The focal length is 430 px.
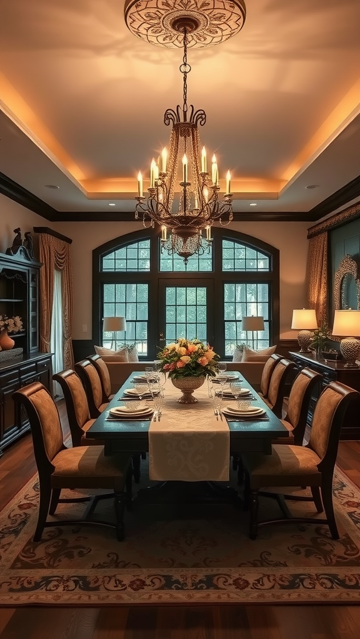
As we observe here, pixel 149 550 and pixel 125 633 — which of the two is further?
pixel 149 550

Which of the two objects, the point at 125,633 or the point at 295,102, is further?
the point at 295,102

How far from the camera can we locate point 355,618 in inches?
76.9

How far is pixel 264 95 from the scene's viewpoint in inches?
140

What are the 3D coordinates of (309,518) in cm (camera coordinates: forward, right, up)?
(279, 84, -129)

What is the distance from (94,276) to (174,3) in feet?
16.9

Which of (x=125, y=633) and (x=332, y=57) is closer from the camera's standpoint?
(x=125, y=633)

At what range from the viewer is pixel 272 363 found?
4.13 m

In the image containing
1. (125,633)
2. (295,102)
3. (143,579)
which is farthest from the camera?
(295,102)

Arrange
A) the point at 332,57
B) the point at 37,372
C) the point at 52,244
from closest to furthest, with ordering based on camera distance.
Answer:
the point at 332,57 → the point at 37,372 → the point at 52,244

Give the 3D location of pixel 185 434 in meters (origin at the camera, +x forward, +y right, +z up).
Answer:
(2.41, 0.03, -0.65)

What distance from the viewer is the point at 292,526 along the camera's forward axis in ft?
9.03

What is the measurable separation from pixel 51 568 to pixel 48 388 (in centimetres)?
337

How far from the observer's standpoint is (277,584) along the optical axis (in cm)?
217

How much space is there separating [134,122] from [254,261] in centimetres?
372

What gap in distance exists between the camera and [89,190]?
6.29 meters

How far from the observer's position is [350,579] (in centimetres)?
221

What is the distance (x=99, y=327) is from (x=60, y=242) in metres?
1.53

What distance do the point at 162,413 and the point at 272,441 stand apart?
106 cm

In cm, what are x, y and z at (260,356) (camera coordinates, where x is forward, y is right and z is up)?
(610, 114, -52)

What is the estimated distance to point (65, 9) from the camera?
2.53 meters

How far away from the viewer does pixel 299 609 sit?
2.01 metres

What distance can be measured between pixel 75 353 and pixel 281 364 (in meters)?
4.32
